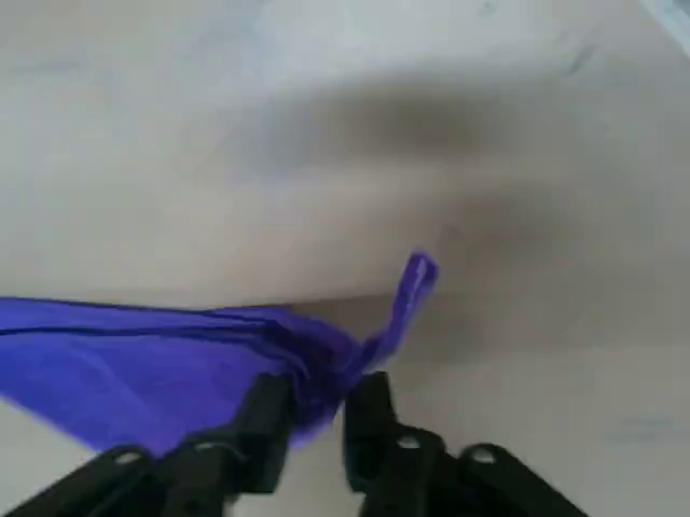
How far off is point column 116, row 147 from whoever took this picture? About 18.7 centimeters.
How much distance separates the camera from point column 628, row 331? About 18.9 centimeters.
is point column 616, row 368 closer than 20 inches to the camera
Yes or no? Yes.
